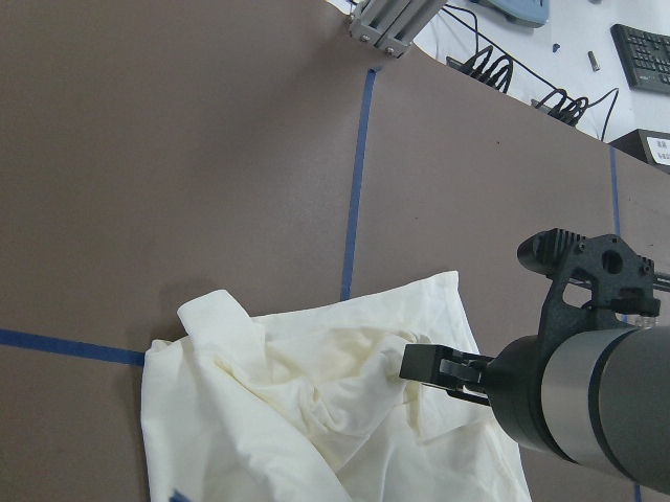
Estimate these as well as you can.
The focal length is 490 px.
Along the optical axis, what's the offset from the spot at (415, 468) to the spot at (520, 315)? Give it in inches.
=> 4.6
Which lies at the greater depth: the spot at (613, 441) or the spot at (474, 475)?
=> spot at (474, 475)
how far away is the spot at (242, 207) from the camera in this shot
Give it in inches.
=> 16.8
